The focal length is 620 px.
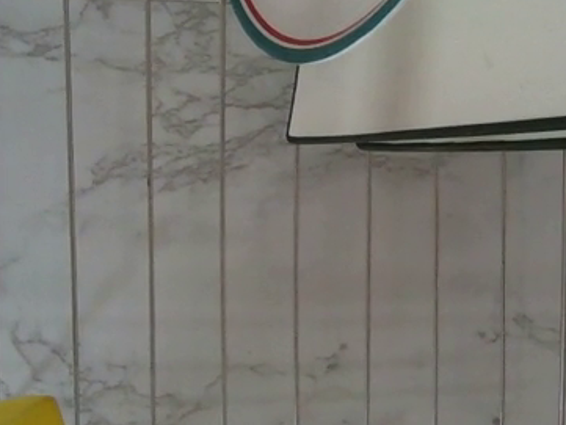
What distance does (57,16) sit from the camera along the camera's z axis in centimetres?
28.0

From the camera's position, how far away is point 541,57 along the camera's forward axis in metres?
0.15

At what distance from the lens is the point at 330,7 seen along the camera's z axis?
0.20 metres

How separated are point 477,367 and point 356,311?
6.5 centimetres

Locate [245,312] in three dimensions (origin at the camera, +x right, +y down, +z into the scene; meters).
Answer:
(-0.016, 0.046, 0.288)

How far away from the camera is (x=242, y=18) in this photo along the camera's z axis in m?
0.24

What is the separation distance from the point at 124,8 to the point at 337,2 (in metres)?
0.13

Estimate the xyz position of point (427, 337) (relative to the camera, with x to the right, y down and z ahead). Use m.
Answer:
(0.068, 0.059, 0.288)

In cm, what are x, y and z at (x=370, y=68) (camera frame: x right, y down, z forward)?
(3.1, -5.0, 21.0)

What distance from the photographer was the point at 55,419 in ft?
0.32

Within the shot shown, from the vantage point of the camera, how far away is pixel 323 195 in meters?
0.28

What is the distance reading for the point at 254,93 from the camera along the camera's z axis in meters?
0.28

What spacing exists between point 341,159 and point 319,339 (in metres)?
0.08

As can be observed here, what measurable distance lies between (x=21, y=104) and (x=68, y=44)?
33 millimetres

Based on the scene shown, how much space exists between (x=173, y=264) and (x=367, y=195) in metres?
0.09

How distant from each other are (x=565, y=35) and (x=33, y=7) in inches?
9.00

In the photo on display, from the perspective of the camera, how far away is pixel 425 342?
0.944 ft

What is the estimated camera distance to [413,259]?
285 mm
